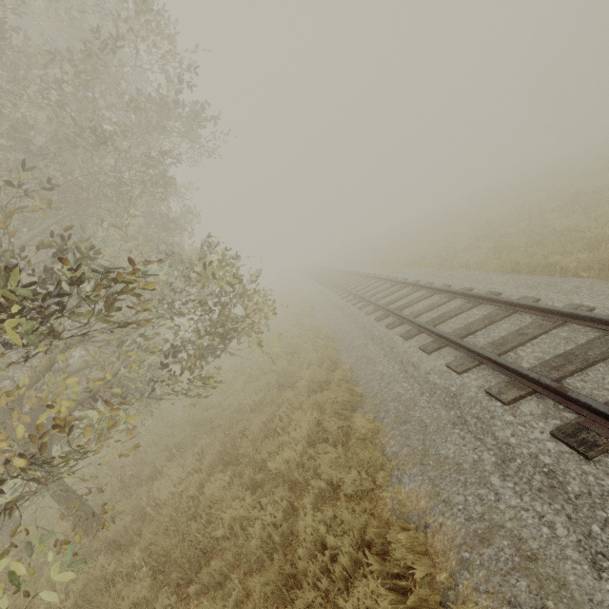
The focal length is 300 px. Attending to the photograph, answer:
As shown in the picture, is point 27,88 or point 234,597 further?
point 27,88

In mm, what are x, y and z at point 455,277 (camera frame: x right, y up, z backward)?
(5197, 934, -10492)

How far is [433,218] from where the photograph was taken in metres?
33.4

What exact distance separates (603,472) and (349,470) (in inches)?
123

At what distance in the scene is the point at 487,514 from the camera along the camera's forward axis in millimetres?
3012

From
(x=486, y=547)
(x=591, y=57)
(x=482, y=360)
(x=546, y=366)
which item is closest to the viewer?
(x=486, y=547)

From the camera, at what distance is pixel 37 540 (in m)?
2.72

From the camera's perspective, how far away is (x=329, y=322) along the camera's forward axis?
12469mm

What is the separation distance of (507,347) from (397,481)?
112 inches

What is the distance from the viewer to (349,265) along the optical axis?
27375 mm

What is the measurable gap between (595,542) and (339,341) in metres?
7.58

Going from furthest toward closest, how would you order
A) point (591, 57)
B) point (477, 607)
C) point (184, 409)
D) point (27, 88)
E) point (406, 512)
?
point (591, 57) > point (184, 409) > point (27, 88) > point (406, 512) > point (477, 607)

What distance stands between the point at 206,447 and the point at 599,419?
22.4 ft

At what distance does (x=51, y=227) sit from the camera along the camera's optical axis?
796cm

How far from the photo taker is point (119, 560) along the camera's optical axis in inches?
210

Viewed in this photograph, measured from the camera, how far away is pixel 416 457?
4086 millimetres

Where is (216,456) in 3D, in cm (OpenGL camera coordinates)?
(-195, -336, -674)

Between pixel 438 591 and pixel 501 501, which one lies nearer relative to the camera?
pixel 438 591

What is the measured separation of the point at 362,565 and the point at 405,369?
11.3ft

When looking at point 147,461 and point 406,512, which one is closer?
point 406,512

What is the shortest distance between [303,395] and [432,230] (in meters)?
20.1

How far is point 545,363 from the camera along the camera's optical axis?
4289 millimetres
